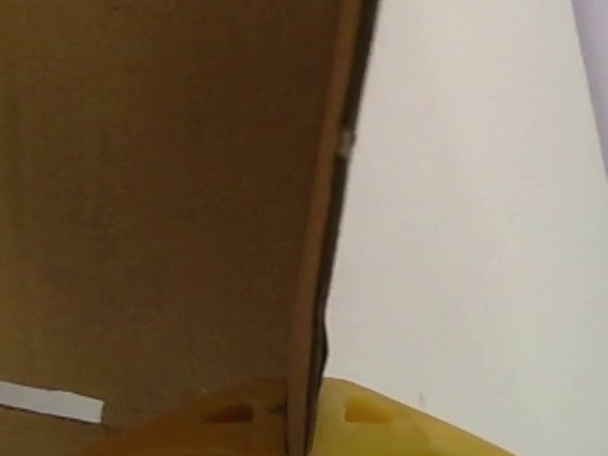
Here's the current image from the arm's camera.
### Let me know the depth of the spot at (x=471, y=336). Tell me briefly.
The camera is 13.5 inches from the spot at (x=471, y=336).

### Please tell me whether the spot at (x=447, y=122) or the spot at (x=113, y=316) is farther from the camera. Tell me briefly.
The spot at (x=447, y=122) lies farther out.

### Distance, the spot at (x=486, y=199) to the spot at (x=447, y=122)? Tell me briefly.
~2.0 inches

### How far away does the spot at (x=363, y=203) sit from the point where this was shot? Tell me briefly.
10.8 inches, roughly.

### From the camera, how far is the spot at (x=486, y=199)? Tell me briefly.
The camera is 13.7 inches from the spot at (x=486, y=199).

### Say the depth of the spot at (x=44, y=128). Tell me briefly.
About 6.0 inches.

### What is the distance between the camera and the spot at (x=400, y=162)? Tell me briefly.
Maybe 11.4 inches.

